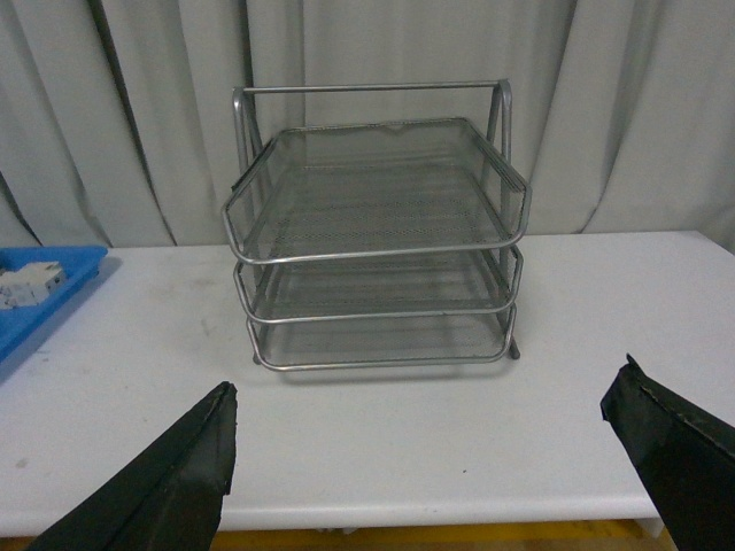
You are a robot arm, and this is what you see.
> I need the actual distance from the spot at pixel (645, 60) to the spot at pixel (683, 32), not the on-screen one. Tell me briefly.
Straight line: 4.7 cm.
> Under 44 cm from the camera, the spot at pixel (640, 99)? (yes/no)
no
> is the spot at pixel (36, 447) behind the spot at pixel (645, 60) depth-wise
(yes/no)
no
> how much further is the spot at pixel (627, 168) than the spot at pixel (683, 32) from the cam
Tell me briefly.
Estimated 10.4 cm.
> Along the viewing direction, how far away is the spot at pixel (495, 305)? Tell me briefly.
About 44.6 cm from the camera.
